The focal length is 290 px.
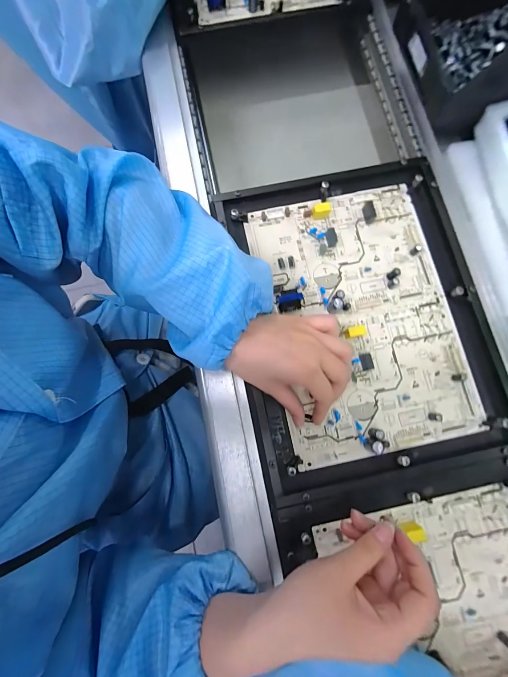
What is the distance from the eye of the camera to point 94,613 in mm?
251

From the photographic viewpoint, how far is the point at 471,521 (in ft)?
0.92

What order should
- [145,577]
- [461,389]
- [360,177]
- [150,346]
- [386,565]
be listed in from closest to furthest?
1. [386,565]
2. [145,577]
3. [461,389]
4. [360,177]
5. [150,346]

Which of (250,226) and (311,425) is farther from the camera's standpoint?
(250,226)

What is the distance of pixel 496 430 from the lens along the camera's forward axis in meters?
0.29

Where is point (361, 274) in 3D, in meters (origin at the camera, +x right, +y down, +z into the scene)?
(0.122, -0.073, 0.328)

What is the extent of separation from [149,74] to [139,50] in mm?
23

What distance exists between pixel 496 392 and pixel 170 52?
562 mm

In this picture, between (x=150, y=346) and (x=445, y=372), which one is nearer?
(x=445, y=372)

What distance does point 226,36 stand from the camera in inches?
19.28

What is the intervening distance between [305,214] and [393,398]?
0.750ft

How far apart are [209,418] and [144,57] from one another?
45.9 cm

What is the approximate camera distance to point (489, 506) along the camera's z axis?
0.28m

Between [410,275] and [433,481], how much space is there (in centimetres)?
21.5

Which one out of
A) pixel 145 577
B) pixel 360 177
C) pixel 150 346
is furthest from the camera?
pixel 150 346

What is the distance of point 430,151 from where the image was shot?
34.9 centimetres

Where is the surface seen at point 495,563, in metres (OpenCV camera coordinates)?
(0.228, 0.212, 0.273)

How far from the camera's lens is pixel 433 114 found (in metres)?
0.31

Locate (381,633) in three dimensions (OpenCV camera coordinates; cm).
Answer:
(8.2, 18.9, 18.5)

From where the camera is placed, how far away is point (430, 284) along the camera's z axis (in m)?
0.33

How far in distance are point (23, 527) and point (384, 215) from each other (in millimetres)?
419

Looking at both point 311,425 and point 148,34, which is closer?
point 311,425

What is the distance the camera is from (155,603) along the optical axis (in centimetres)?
23.4
